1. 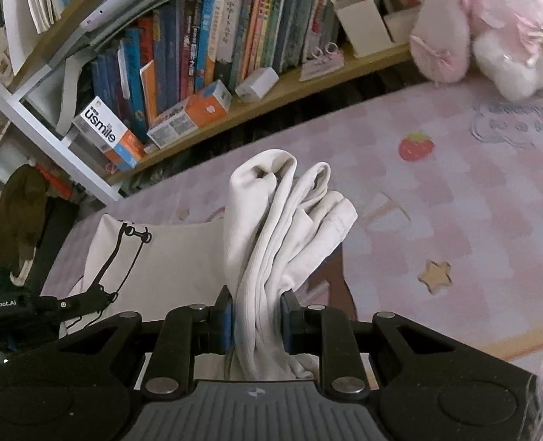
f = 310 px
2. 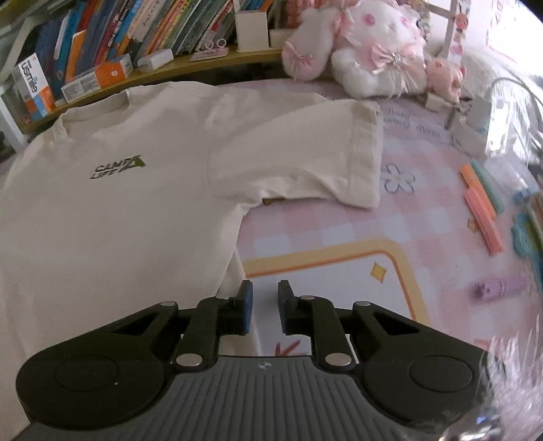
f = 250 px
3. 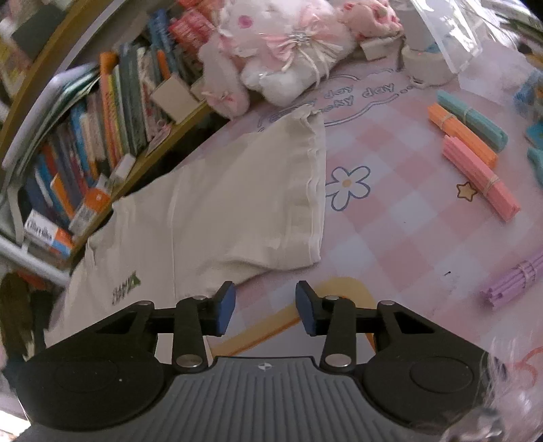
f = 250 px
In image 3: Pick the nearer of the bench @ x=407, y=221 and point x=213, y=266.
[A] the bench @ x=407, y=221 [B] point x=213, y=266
[A]
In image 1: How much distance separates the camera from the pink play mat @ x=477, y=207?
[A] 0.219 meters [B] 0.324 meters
[A]
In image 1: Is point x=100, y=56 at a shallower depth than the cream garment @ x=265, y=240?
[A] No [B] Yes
[A]
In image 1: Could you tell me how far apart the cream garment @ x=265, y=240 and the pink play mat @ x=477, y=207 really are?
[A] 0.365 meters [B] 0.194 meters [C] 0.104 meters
[B]
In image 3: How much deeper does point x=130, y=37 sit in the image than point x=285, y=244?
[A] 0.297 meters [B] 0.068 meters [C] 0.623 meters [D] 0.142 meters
[D]
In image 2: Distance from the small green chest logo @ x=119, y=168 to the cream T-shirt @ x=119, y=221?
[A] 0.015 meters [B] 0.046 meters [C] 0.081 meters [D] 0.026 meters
[C]
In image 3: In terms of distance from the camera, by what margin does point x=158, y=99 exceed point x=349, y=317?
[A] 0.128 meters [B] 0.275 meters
[B]
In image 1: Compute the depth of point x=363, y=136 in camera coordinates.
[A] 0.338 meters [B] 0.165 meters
[A]
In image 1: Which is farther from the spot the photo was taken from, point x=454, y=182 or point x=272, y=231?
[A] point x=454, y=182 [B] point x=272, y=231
[A]
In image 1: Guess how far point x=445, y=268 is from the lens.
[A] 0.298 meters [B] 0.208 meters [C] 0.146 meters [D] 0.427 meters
[B]
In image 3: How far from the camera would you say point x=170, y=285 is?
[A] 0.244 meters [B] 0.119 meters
[A]
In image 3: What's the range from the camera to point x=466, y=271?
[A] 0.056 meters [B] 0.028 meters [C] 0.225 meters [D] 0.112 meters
[D]
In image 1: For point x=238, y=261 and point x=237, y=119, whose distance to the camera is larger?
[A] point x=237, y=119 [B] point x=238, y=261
[A]
